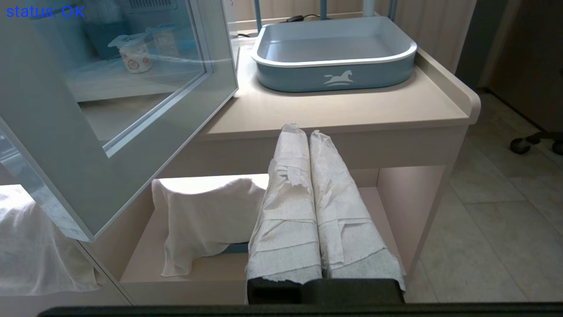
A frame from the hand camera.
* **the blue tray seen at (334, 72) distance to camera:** 54.7 centimetres
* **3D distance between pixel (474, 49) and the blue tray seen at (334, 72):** 219.8 centimetres
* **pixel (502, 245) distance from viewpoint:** 127.0 centimetres
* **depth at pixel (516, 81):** 201.6 centimetres
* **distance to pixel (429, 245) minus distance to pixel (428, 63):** 69.4 centimetres
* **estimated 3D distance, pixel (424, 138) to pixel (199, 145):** 38.7 centimetres
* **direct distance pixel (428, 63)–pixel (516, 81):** 203.1 centimetres
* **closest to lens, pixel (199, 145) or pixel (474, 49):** pixel (199, 145)
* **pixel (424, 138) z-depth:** 48.5 centimetres
